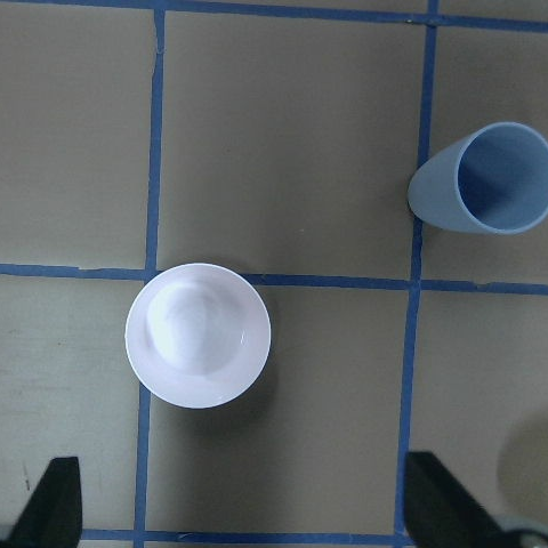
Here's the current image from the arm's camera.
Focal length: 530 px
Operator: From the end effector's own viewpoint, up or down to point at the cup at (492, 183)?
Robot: up
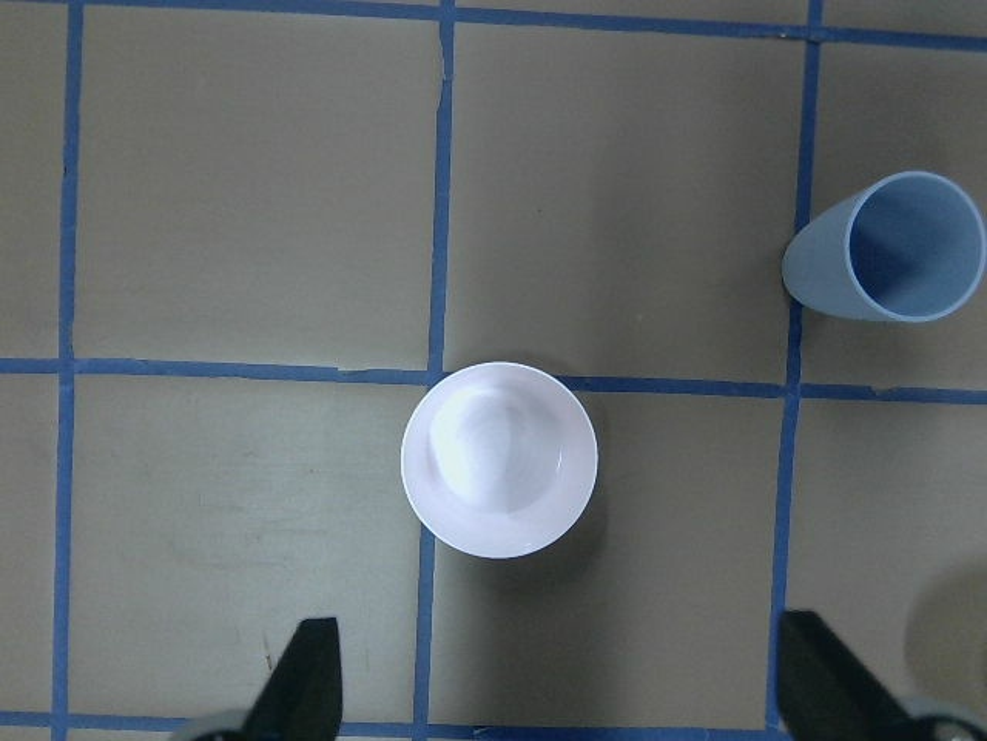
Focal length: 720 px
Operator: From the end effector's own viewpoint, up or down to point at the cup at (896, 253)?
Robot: up
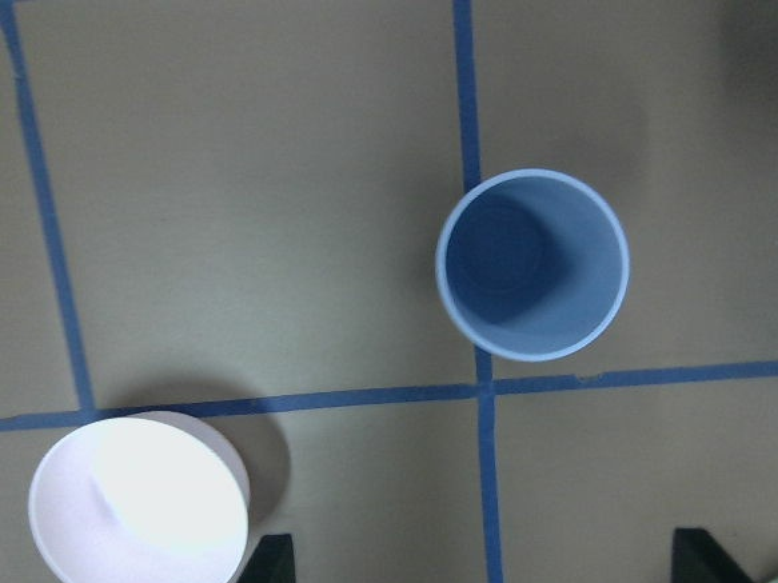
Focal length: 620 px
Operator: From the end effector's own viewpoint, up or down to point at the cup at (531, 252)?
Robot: up
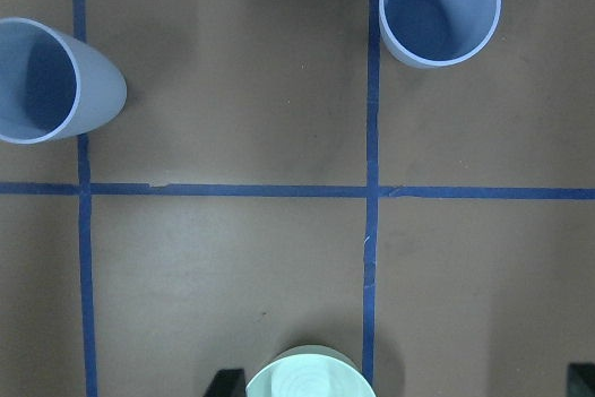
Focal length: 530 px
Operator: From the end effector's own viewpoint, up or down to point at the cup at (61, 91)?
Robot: up
